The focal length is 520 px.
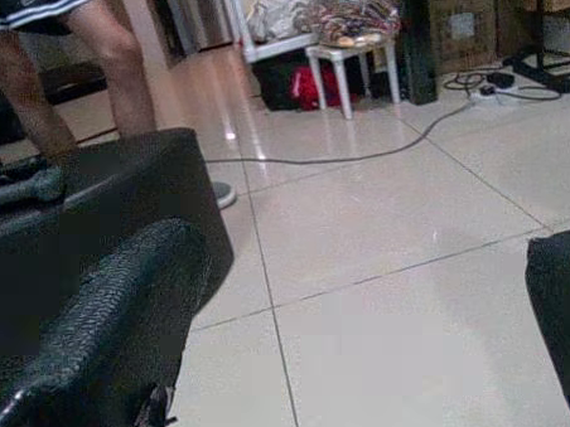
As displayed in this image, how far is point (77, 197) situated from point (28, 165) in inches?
4.13

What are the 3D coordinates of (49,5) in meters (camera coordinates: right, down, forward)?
(-0.515, -0.459, 1.176)

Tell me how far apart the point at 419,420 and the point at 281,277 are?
1.457 feet

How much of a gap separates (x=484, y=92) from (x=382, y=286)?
0.979 metres

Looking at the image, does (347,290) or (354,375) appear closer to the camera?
(354,375)

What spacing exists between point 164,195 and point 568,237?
35.61 inches

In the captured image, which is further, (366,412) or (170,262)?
(366,412)

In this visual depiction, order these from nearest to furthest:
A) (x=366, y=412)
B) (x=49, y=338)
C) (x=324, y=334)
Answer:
(x=49, y=338), (x=366, y=412), (x=324, y=334)

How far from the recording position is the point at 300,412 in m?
0.758

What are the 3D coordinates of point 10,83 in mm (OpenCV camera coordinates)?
(-658, -314, 1296)

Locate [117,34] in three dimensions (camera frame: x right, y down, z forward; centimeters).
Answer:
(-38.2, -41.2, 121.7)

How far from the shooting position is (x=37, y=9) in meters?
1.175

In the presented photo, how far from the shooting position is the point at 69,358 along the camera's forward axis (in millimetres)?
63

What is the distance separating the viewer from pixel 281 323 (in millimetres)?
940

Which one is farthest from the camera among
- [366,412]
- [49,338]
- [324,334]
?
[324,334]

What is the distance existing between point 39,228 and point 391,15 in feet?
4.262

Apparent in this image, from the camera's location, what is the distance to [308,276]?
103.7 cm

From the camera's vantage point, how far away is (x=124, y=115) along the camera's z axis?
1298mm

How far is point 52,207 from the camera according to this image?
2.704 ft

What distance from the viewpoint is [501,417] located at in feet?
2.140

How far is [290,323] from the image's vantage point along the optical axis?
93.3 cm

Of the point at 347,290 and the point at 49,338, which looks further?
the point at 347,290

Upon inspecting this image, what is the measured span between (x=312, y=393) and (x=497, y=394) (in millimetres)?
270
